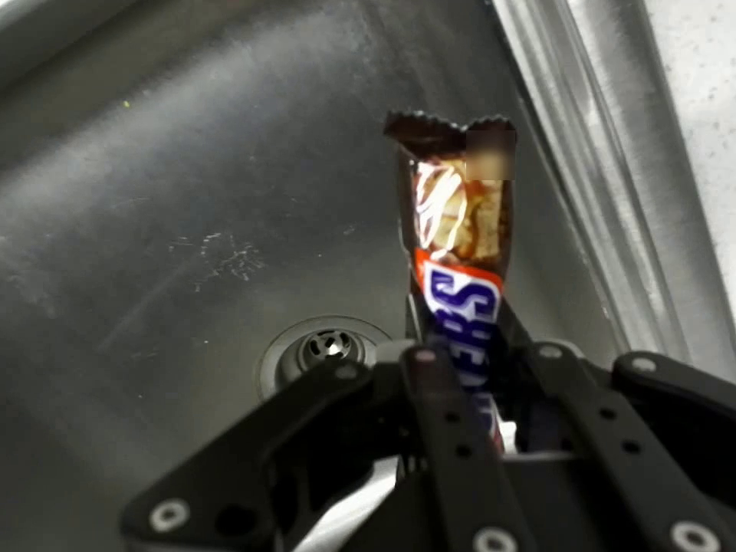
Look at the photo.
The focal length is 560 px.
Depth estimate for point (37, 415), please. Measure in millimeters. That's 396 millimeters.
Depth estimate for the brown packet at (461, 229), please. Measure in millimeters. That's 143 millimeters.
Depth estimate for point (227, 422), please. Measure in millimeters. That's 437 millimeters.
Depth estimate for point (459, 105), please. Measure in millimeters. That's 344 millimeters.
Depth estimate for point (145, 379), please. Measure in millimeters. That's 409 millimeters.
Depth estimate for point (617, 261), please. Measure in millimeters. That's 263 millimeters.
